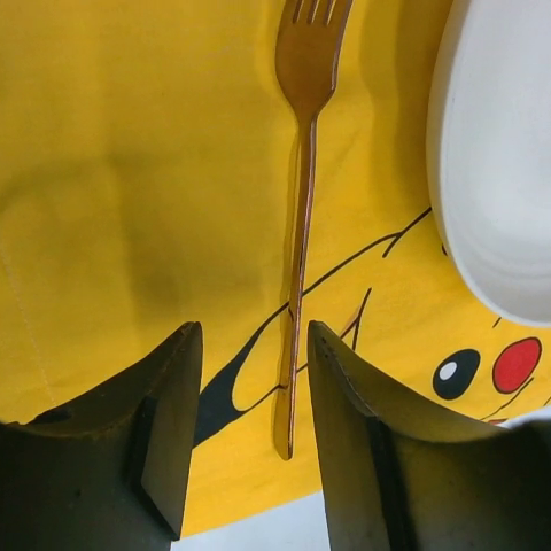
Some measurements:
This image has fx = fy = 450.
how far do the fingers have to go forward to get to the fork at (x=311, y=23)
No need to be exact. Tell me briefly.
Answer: Around 5 cm forward.
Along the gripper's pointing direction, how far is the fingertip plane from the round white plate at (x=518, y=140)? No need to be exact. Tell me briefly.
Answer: The round white plate at (x=518, y=140): 7 cm.
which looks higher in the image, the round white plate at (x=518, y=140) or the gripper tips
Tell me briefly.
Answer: The round white plate at (x=518, y=140) is higher in the image.
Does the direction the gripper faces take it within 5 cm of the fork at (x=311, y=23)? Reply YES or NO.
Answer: NO
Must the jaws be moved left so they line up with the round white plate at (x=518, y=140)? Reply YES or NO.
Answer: NO
